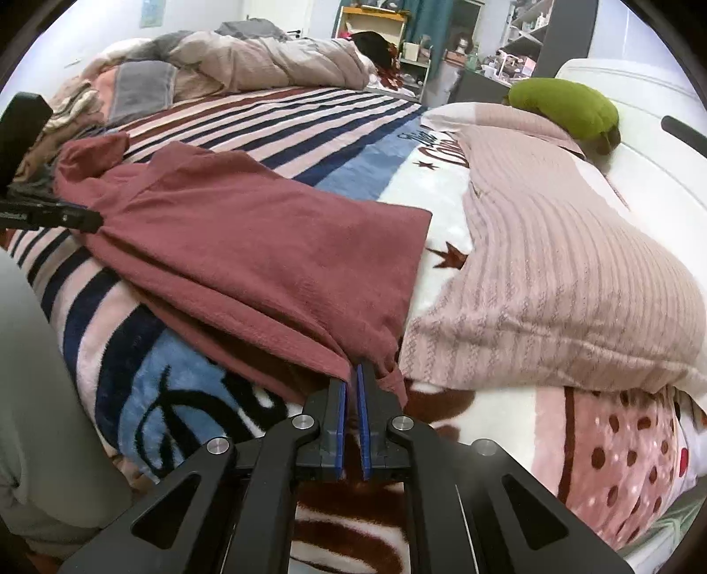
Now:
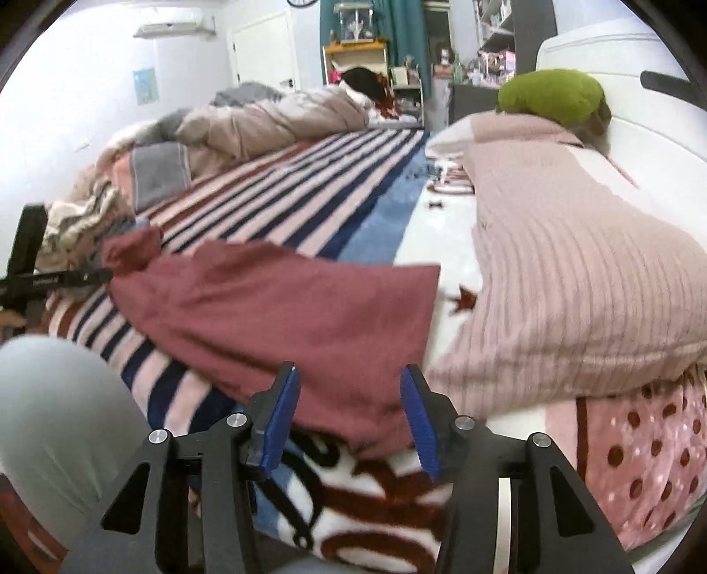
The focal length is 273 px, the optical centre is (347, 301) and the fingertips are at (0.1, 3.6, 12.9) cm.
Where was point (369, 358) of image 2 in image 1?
[347, 293]
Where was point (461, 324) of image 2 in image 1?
[448, 281]
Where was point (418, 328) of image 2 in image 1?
[405, 271]
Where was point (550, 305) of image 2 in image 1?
[561, 277]
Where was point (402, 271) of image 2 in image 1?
[391, 208]
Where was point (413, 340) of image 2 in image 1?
[398, 281]
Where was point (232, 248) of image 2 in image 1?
[201, 154]
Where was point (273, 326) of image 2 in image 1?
[232, 238]
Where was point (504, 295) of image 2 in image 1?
[505, 257]
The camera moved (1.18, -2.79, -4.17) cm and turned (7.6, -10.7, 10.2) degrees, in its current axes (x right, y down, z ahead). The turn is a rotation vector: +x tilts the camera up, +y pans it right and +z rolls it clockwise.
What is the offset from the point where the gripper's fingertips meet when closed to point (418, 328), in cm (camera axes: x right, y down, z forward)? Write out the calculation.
Match in image 1: (405, 271)
Lens distortion: small
Corrected for the turn = (405, 271) rotated by (-7.6, 10.7, -10.2) degrees = (457, 292)
Parallax in x = 457 − 418 = 39 px
Pixels from centre = 457 − 347 = 110 px
Depth = (focal length × move right − pixels from centre × move ahead) / parallax = (273 × 1.18 − 110 × (-4.17)) / 39 = (322.14 − (-458.7)) / 39 = 780.84 / 39 = 20.0 cm
Right of the camera ≈ 5.4 cm
Down from the camera ≈ 2.1 cm
From the fingertips = (right, down, depth) − fingertips = (5.4, 2.1, 20.0) − (0.1, 3.6, 12.9) = (5.3, -1.5, 7.1) cm
Would closing now pinch that exact spot? no
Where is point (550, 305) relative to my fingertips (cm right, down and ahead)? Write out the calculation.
Match in image 1: (561, 277)
Lens distortion: too large to triangulate
Depth ≈ 14.8 cm
Right of the camera ≈ 13.9 cm
Down from the camera ≈ 0.3 cm
From the fingertips = (right, down, depth) − fingertips = (13.9, 0.3, 14.8) − (0.1, 3.6, 12.9) = (13.8, -3.3, 1.9) cm
Would closing now pinch that exact spot? no
